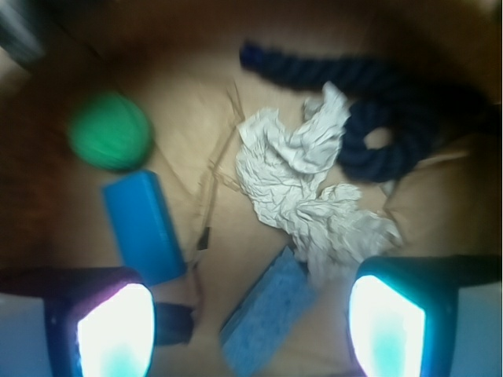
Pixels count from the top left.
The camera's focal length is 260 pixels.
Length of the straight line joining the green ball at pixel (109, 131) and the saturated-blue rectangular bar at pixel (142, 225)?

5.1 cm

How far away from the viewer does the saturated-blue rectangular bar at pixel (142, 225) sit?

14.0 cm

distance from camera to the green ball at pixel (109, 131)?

12.5 cm

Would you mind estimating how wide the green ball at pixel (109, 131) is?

4.0 cm

